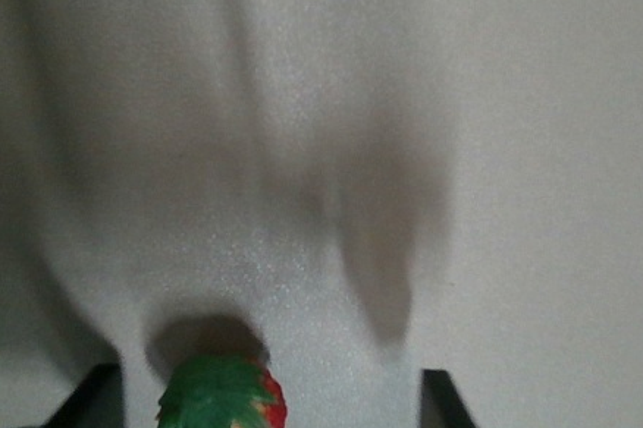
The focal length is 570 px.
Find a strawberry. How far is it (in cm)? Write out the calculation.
Location: (223, 412)
Edge pixels: (157, 420), (283, 426)
Span in the image = sqrt((283 - 157)**2 + (426 - 420)**2) = 126 px
Real span ~ 3.0 cm
Depth = focal length * real span / span in the image = 570 * 3.0 / 126 = 13.6 cm
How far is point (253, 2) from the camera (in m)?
0.12
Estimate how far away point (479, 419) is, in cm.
17.9
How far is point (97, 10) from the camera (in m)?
0.11
